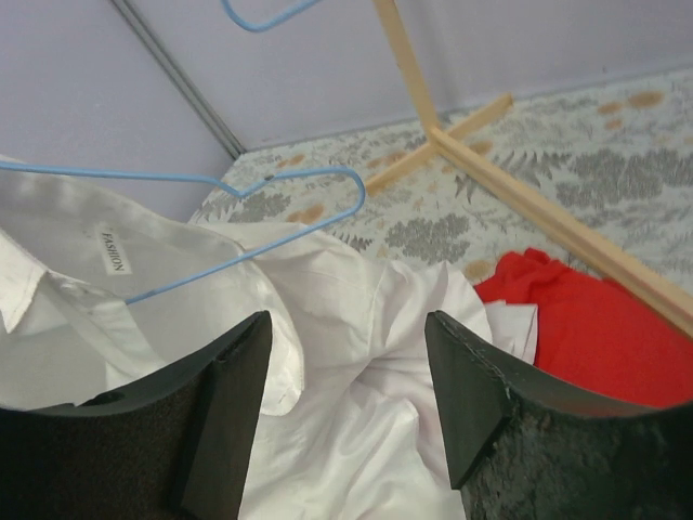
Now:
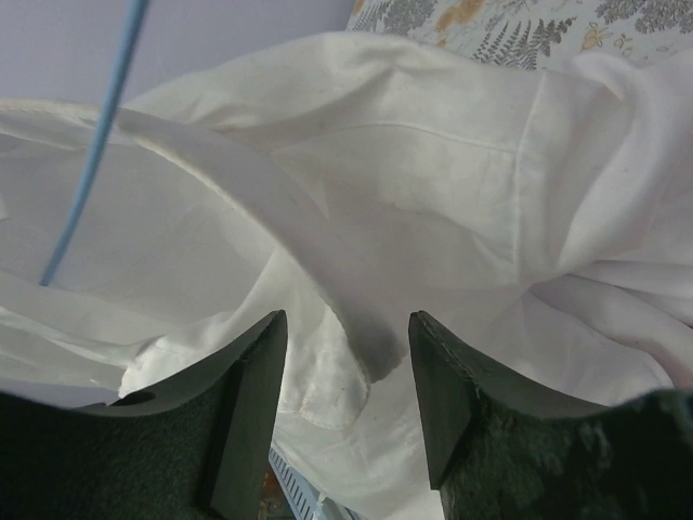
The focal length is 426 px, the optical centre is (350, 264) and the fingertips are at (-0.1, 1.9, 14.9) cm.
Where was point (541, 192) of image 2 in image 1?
[382, 310]
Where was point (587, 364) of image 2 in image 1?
[375, 410]
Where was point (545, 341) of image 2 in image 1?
[358, 403]
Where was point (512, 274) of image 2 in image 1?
[366, 350]
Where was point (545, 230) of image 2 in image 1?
[382, 327]
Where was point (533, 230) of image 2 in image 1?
[378, 326]
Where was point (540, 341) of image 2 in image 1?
[355, 403]
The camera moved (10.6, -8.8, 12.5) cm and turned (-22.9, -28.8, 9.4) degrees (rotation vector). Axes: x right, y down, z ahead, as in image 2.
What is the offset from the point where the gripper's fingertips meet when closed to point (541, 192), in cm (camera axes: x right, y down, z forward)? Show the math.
Match in image 1: (382, 310)
Lens distortion: small
Corrected for the turn = (382, 310) rotated by (22.9, 28.8, -9.4) degrees = (631, 95)
Parallax in y = 95 − 192 = -97 px
Pixels from centre = 95 − 264 = -169 px
Depth = (focal length × move down − pixels from centre × move ahead) ÷ parallax = (426 × (-8.8) − (-169) × 12.5) ÷ (-97) = (-3748.8 − (-2112.5)) ÷ (-97) = -1636.3 ÷ (-97) = 16.9 cm
Right of the camera = (x − centre x) × depth ÷ focal length = (541 − 350) × 16.9 ÷ 426 = 7.6 cm
Down from the camera = (y − centre y) × depth ÷ focal length = (192 − 264) × 16.9 ÷ 426 = -2.9 cm
From the fingertips = (right, down, depth) − fingertips = (7.6, -2.9, 16.9) − (-0.1, 1.9, 14.9) = (7.7, -4.8, 2.0) cm
Is that point where the fingertips would close? no
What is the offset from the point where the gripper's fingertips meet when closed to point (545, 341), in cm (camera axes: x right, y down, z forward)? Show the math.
Match in image 1: (358, 403)
Lens distortion: small
Corrected for the turn = (358, 403) rotated by (22.9, 28.8, -9.4) degrees = (602, 210)
Parallax in y = 210 − 341 = -131 px
Pixels from centre = 210 − 264 = -54 px
Depth = (focal length × move down − pixels from centre × move ahead) ÷ parallax = (426 × (-8.8) − (-54) × 12.5) ÷ (-131) = (-3748.8 − (-675)) ÷ (-131) = -3073.8 ÷ (-131) = 23.5 cm
Right of the camera ≈ 10.9 cm
Down from the camera ≈ 4.3 cm
From the fingertips = (right, down, depth) − fingertips = (10.9, 4.3, 23.5) − (-0.1, 1.9, 14.9) = (11.0, 2.4, 8.6) cm
Is that point where the fingertips would close? no
